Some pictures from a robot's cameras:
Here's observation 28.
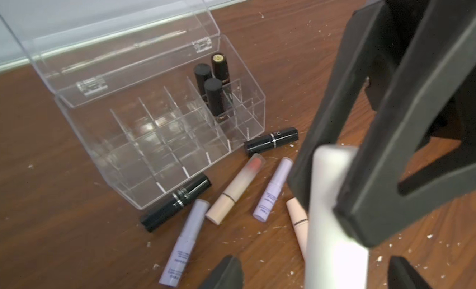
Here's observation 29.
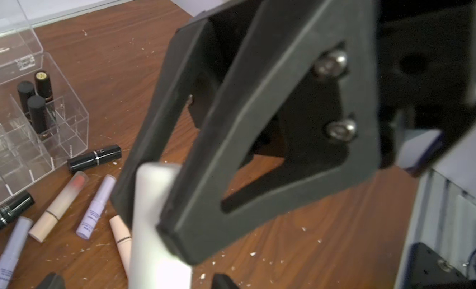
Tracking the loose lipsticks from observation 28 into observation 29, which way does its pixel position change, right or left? left
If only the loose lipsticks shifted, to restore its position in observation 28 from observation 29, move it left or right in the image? right
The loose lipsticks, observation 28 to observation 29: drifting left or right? left
